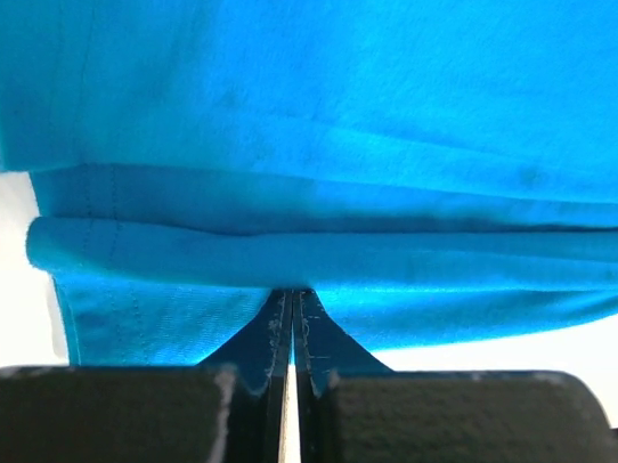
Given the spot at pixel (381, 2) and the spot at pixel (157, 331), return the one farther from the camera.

the spot at pixel (157, 331)

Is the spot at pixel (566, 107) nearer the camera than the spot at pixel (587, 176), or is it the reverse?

the spot at pixel (566, 107)

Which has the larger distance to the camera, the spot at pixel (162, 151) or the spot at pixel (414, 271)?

the spot at pixel (414, 271)

